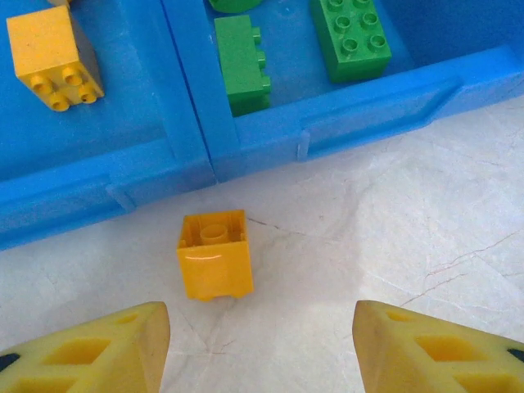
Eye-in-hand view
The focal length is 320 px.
If a printer prints this photo starting from its bottom edge, which of the yellow brick at pixel 214,247 or the green brick at pixel 350,32 gets printed first?
=> the yellow brick
After turning this image 90 degrees to the left, is the blue tray at pixel 80,165 in the bottom or top half?
=> bottom
In normalised coordinates running from -1 at the left edge to +1 at the right edge, is the green brick at pixel 350,32's horizontal coordinate negative or positive?
=> positive
If paper is unrolled rightward across the image from beyond both, which of the yellow brick at pixel 214,247 or the green brick at pixel 350,32 vanishes under it first?
=> the yellow brick
